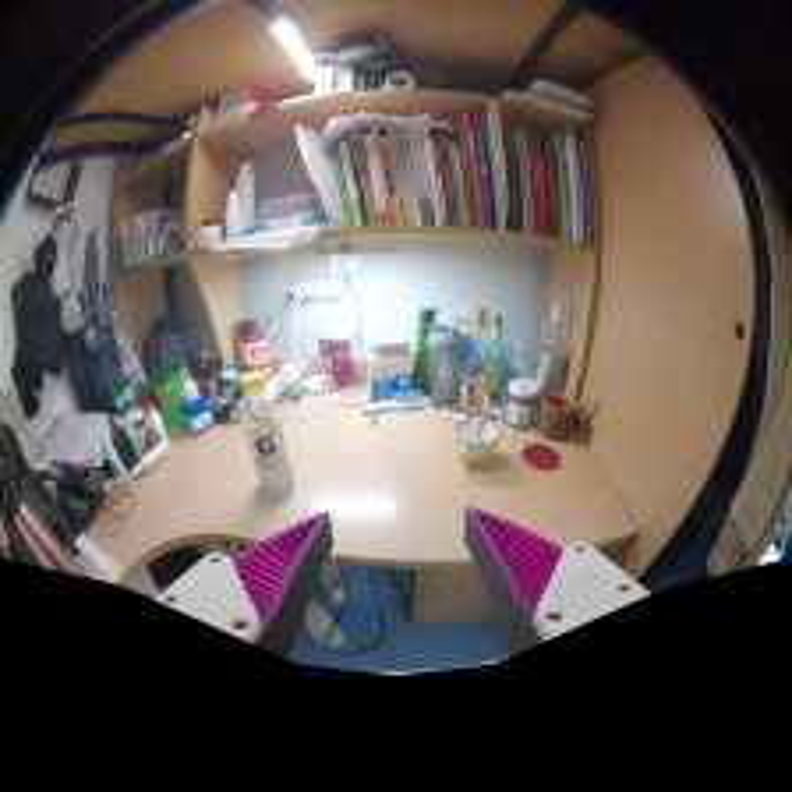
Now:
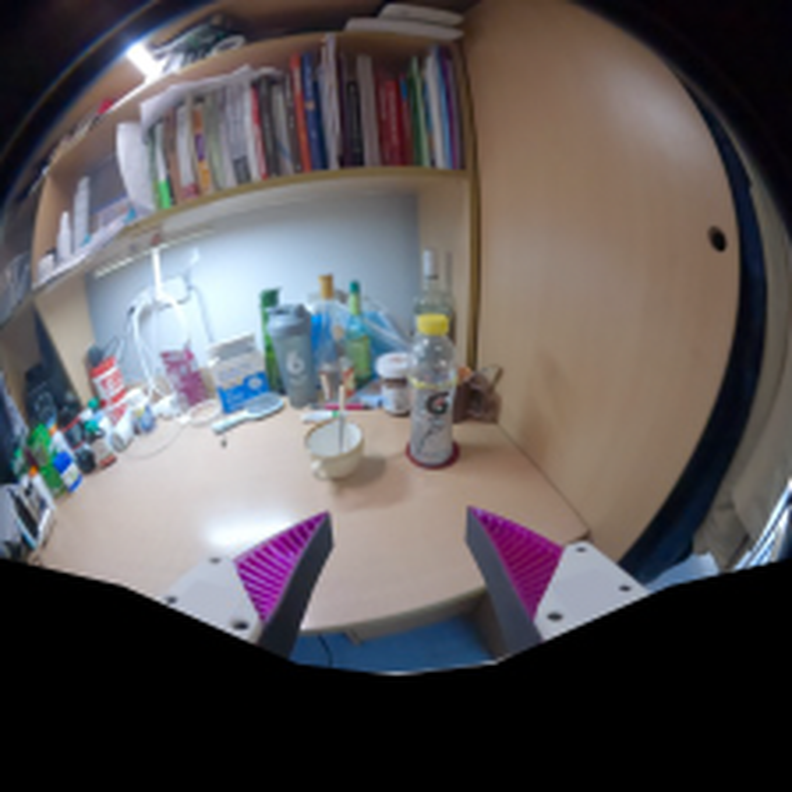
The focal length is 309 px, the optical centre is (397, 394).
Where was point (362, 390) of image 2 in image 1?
[491, 403]
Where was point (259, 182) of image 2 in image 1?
[441, 227]
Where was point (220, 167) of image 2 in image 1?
[408, 203]
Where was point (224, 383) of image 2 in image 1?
[378, 376]
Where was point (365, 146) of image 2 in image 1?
[524, 215]
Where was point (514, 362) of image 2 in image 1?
[609, 401]
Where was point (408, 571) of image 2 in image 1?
hidden
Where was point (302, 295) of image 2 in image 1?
[448, 316]
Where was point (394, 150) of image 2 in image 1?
[542, 219]
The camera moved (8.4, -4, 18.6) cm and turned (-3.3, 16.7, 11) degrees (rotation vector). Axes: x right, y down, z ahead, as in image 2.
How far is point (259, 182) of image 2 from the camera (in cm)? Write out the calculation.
In image 1: (441, 227)
Lens distortion: too large to triangulate
Depth ≈ 36.9 cm
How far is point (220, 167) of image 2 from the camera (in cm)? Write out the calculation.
In image 1: (408, 203)
Lens distortion: too large to triangulate
Depth ≈ 35.1 cm
